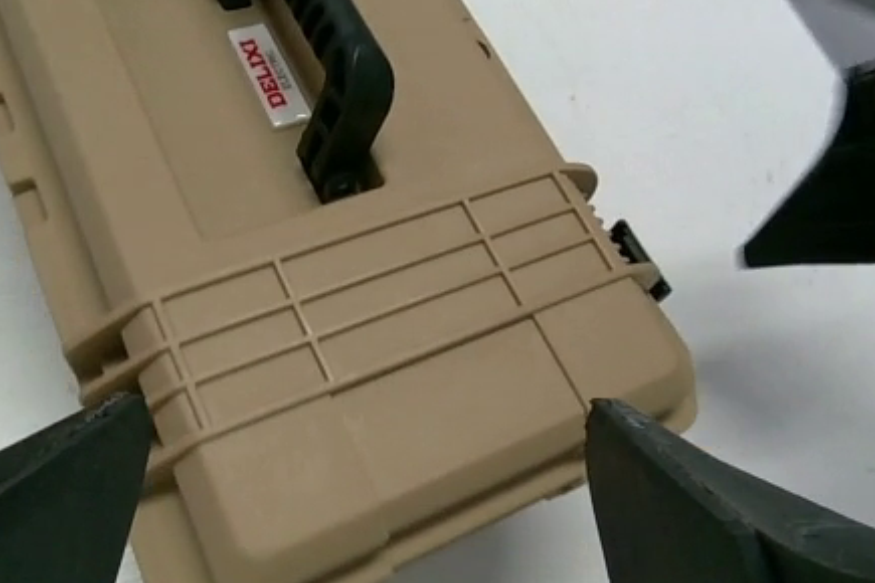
> I want to know how far the lid @ (369, 419) is from the camera.
28.3 cm
